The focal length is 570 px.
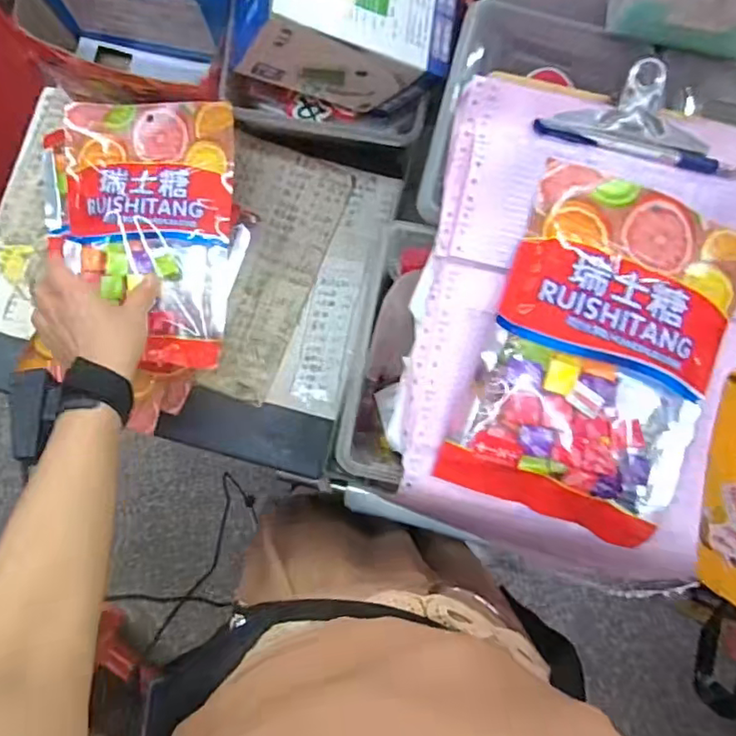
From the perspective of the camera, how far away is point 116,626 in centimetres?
115.6

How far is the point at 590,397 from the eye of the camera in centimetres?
40.6

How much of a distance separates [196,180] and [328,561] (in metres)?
0.380

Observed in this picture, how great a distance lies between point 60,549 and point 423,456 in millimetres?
241

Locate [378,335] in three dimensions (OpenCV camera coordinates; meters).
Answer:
(0.008, -0.028, 0.488)

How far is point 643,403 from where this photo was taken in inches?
16.49

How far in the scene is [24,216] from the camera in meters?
0.599

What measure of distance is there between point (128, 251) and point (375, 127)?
271 mm

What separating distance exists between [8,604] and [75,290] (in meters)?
0.252

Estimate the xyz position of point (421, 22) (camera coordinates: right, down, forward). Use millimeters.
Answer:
(43, -286, 464)

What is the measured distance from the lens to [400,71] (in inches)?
18.51

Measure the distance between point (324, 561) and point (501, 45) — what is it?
0.471m

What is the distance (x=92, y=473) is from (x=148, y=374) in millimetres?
205

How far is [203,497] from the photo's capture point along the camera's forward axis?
1.218m

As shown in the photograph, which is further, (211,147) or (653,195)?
(211,147)

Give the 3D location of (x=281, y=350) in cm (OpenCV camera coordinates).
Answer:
(-9.5, -2.0, 61.7)

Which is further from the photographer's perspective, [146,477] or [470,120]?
[146,477]

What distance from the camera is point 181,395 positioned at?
0.587 meters

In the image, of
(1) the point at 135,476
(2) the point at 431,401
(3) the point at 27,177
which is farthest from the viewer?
(1) the point at 135,476

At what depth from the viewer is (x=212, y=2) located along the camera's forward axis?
492 millimetres

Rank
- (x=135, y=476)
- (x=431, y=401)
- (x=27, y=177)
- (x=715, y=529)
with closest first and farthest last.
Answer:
(x=715, y=529) < (x=431, y=401) < (x=27, y=177) < (x=135, y=476)

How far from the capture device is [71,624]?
0.324 metres

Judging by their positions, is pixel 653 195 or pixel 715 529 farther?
pixel 653 195
